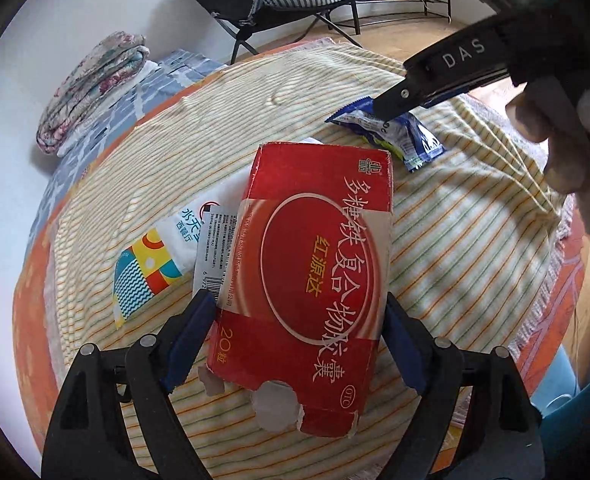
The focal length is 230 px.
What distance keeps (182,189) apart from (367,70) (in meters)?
0.26

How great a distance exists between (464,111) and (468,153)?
0.256 ft

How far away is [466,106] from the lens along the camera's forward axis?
0.581 ft

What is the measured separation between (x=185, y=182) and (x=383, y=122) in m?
0.18

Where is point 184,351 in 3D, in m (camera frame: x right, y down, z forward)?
(-0.042, 0.043, 0.075)

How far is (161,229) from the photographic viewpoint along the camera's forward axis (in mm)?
129

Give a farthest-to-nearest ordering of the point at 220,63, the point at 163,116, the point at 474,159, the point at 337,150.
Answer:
the point at 220,63
the point at 163,116
the point at 474,159
the point at 337,150

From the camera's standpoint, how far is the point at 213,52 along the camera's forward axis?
1.15 m

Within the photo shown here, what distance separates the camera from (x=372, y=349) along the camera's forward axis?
0.09m

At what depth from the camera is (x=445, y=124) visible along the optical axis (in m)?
0.17

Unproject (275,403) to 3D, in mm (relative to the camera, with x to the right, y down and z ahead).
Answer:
(-9, 74, 88)

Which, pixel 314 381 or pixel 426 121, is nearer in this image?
pixel 314 381

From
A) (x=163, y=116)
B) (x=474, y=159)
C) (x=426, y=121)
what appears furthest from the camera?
(x=163, y=116)

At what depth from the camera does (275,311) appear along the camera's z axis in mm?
100

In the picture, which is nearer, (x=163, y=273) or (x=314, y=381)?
(x=314, y=381)

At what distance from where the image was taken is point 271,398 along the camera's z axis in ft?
0.29

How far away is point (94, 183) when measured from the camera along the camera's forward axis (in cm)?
25.3

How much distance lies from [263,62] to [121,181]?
0.930 feet

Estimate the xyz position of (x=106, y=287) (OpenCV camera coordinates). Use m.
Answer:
(-0.175, 0.047, 0.163)

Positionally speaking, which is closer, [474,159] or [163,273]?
[163,273]

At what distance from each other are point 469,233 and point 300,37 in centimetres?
170.3

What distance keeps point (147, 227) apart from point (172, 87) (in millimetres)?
507

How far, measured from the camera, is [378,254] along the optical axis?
98mm
